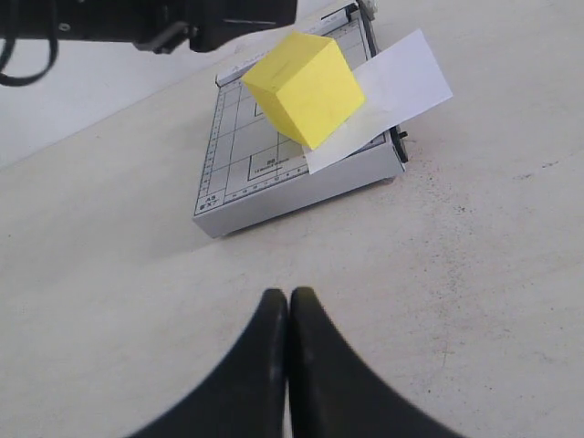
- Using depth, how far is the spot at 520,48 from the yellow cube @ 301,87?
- about 19.3 cm
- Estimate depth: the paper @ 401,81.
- about 35.2 cm
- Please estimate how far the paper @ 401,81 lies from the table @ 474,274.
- about 16.0 cm
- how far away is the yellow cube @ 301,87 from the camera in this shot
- about 32.9 cm
